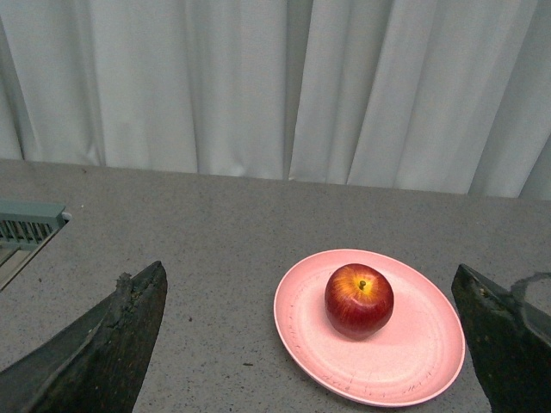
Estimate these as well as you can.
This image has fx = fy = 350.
in the cam frame, jaws up or down toward the plate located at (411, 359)
down

Would the plate remain out ahead of the end effector after it moves 30 centimetres forward?
nope

What advance is still needed to bring the fingertips level with the apple (centimeters)? Just the number.
20.9

Lining up with the apple — what's the left/right and up/down move for the gripper (centimeters)?
8.4 to the right, 20.4 down

side-to-side offset of the plate from fingertips
(in centimeters)
14.7 to the right

